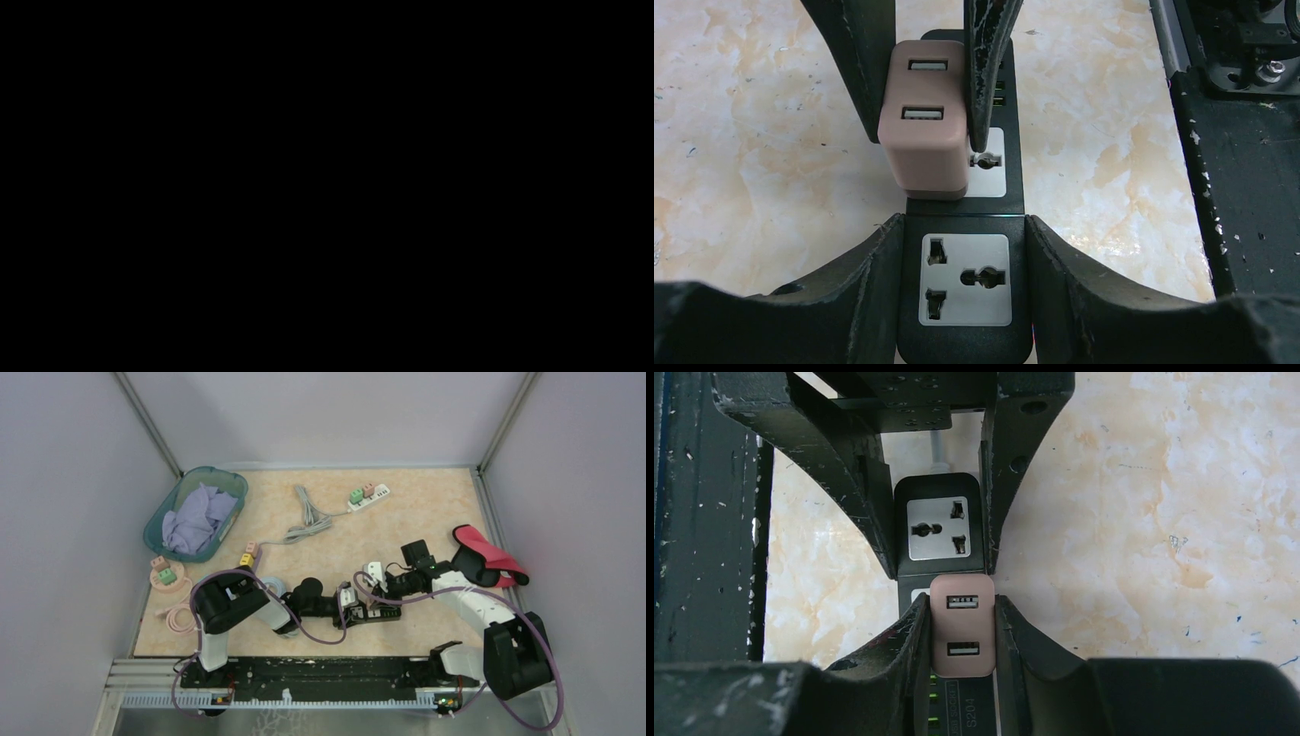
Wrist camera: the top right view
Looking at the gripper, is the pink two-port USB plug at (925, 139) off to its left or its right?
left
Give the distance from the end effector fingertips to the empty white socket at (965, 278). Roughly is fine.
I estimate 1 in.
